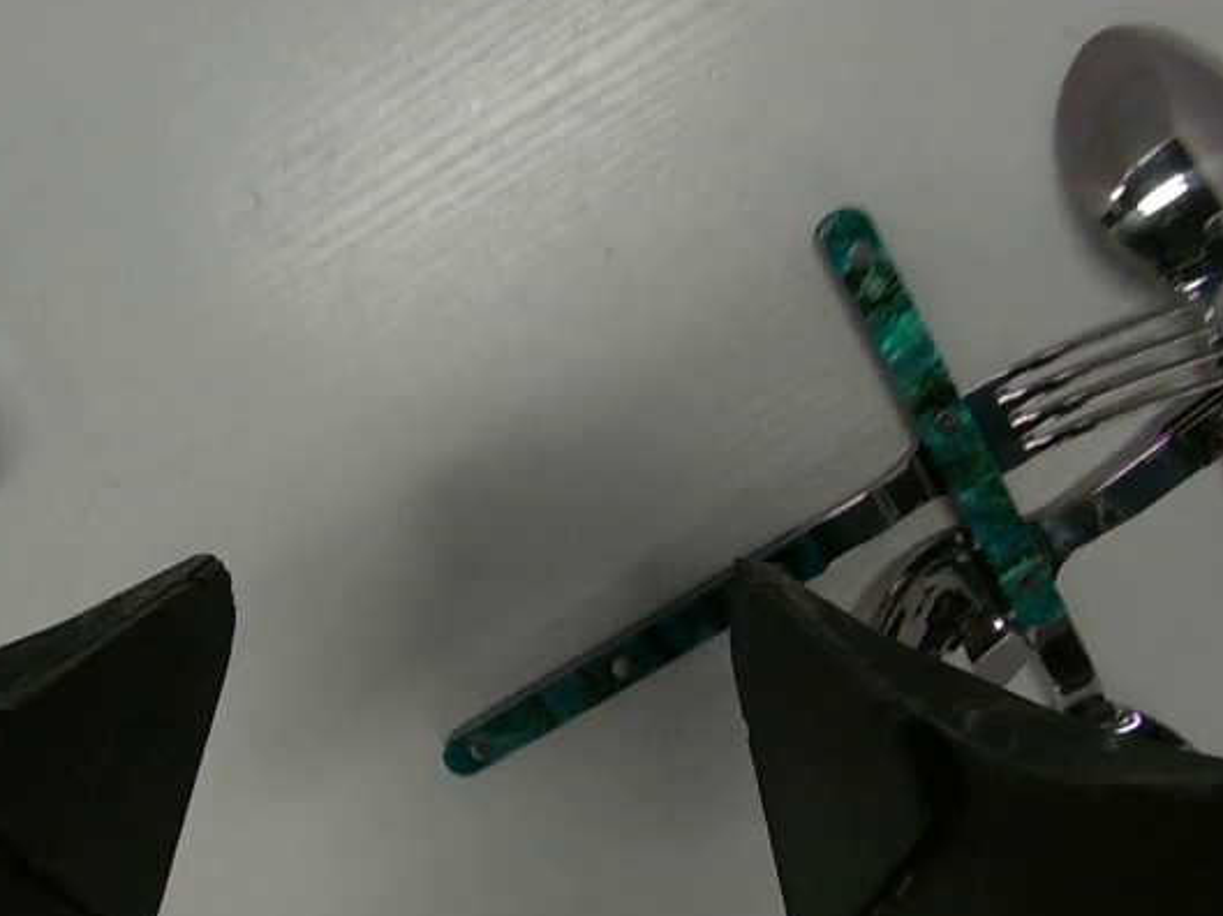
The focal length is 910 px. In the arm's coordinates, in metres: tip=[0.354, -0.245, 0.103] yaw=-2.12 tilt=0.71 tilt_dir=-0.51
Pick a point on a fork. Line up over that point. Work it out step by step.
Fork: pixel (1161, 355)
Going straight down, the gripper lands at: (503, 482)
Error right in the picture ≈ 0.161 m
Error up in the picture ≈ 0.034 m
Picture right, in the arm's axes = (cos(yaw), sin(yaw)) = (cos(-2.12), sin(-2.12)) = (-0.522, -0.853)
Picture up, in the arm's axes = (-sin(yaw), cos(yaw)) = (0.853, -0.522)
Move = error right × picture right + error up × picture up = 0.161 × (-0.522, -0.853) + 0.034 × (0.853, -0.522) = (-0.055, -0.155) m
Target = tip + move = (0.354, -0.245) + (-0.055, -0.155) = (0.299, -0.400) m
Distance to move = √((-0.055)² + (-0.155)²) = 0.164 m
Already lined up (within 0.02 m)? 0.164 ≥ 0.02, so no
